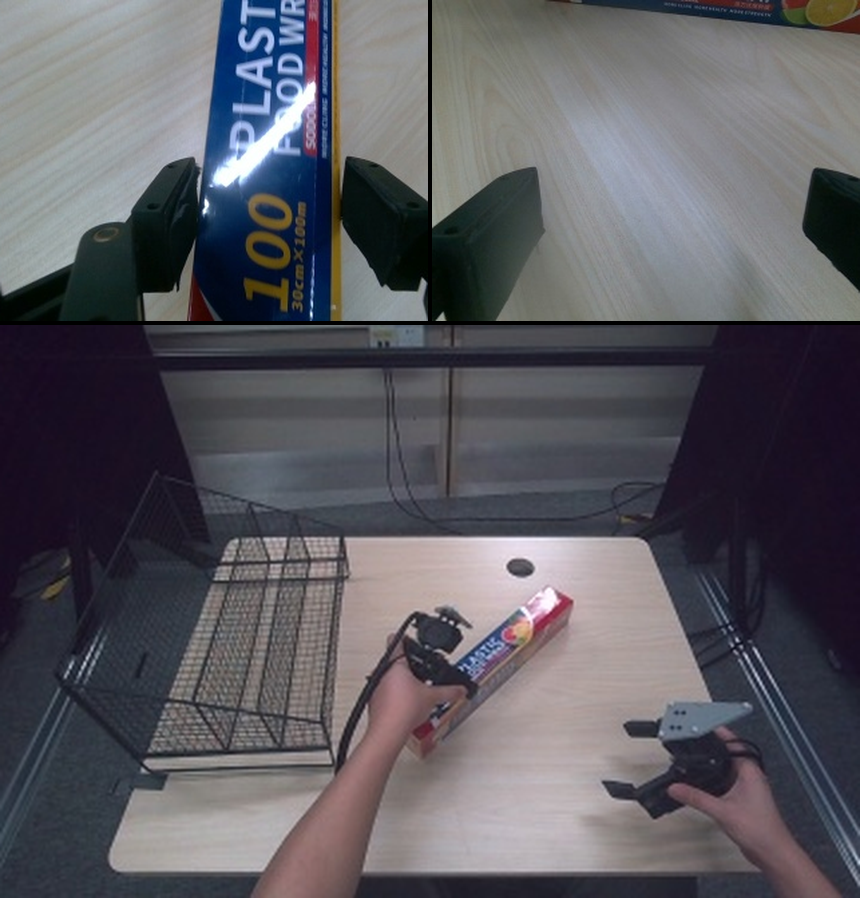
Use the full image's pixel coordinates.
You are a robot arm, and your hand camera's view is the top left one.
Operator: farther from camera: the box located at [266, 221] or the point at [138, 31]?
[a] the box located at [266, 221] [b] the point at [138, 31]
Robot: [b]
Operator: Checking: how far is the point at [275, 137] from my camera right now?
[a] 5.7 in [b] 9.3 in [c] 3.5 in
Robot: [c]
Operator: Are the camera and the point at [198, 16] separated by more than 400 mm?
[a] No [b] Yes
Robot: [a]
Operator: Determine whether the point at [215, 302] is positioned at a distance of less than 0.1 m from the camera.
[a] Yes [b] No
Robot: [a]
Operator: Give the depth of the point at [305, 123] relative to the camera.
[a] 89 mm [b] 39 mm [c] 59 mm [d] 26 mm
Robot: [a]
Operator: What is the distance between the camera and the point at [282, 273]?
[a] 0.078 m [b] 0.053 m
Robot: [a]
